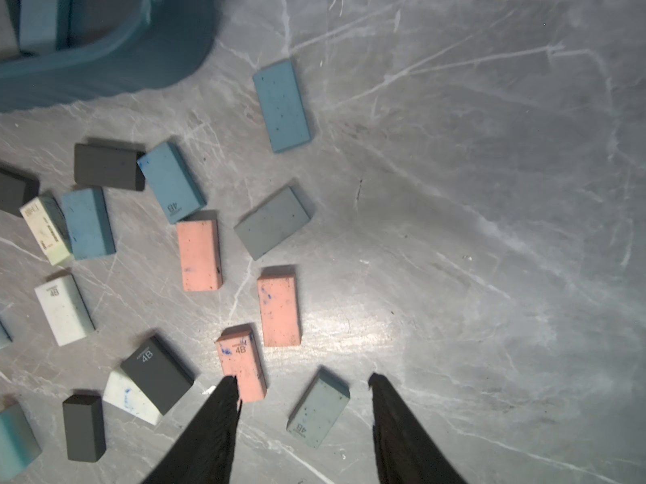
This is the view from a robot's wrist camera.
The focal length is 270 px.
- What's the depth of the marble table at pixel (513,209) in this frame in cm? A rough figure will do.
- 18 cm
- Taking depth into account, what's the distance between the storage box at pixel (72,80) and the pink eraser at pixel (242,361) in cm? A rough figure will do.
- 18 cm
- The storage box at pixel (72,80) or the pink eraser at pixel (242,361), farther from camera?
- the pink eraser
- What's the length of the vector from the grey-green eraser at pixel (319,413) to the marble table at pixel (513,209) in cm? A rough figure will do.
- 18 cm
